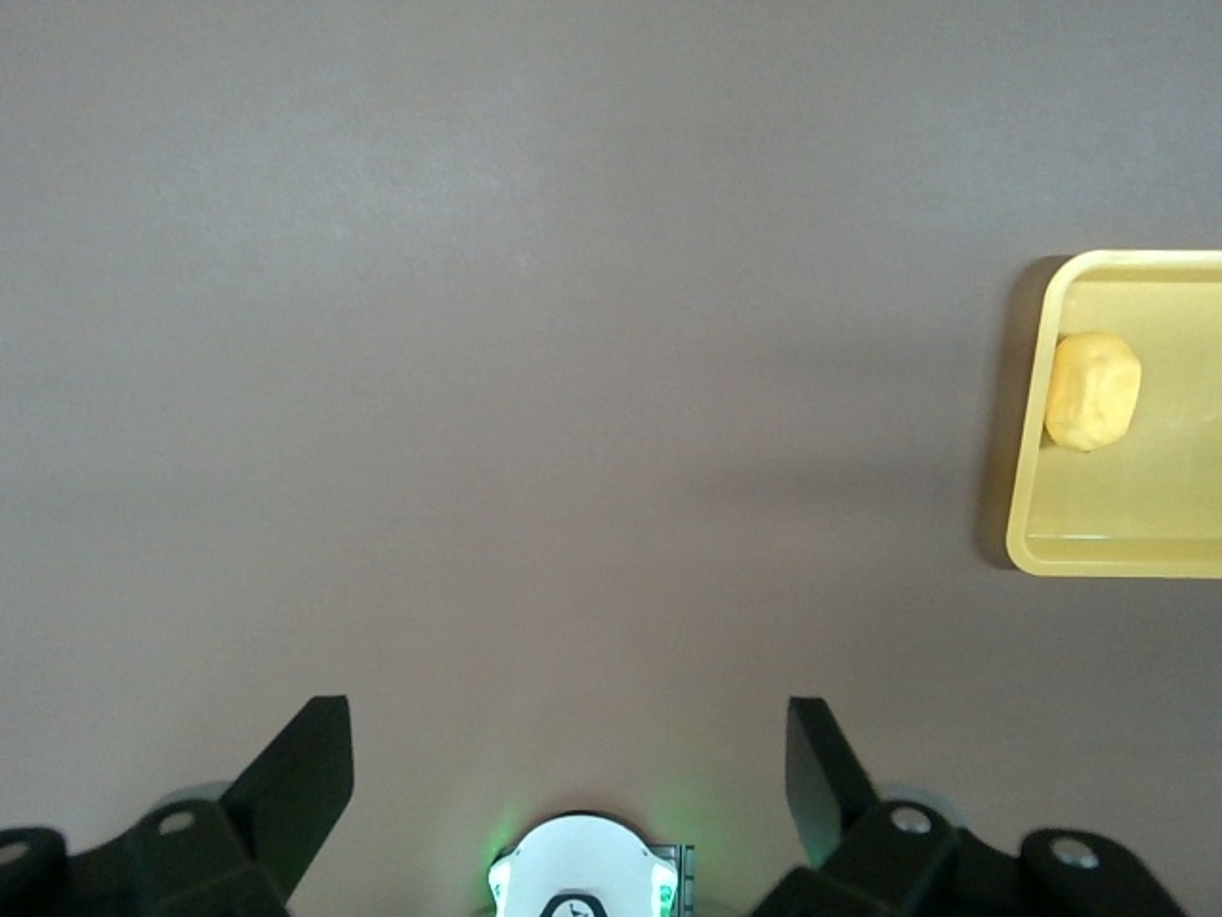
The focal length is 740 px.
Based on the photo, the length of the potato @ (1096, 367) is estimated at 0.09 m.
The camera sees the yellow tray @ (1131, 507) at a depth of 0.61 m.
